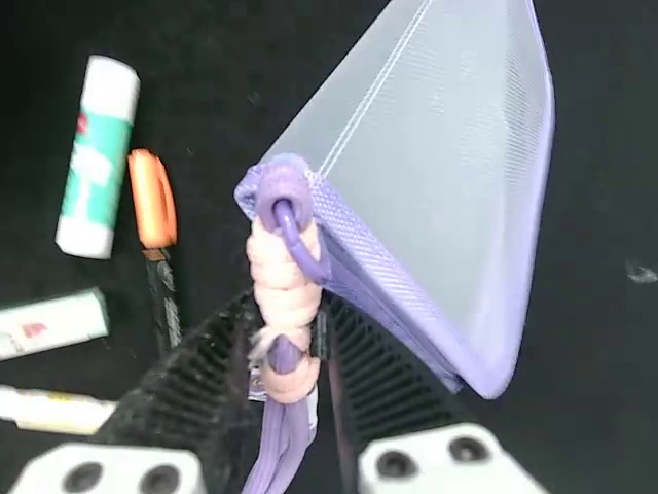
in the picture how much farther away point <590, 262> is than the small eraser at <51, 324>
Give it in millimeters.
95 mm
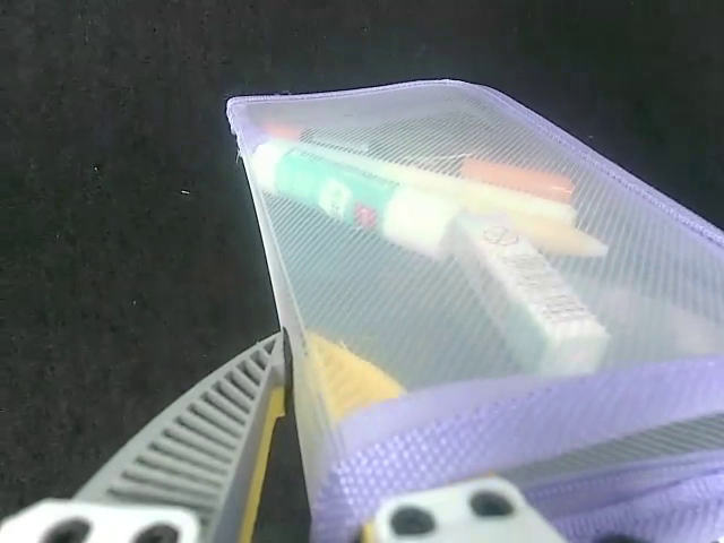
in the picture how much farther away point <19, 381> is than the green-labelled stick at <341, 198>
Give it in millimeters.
34 mm
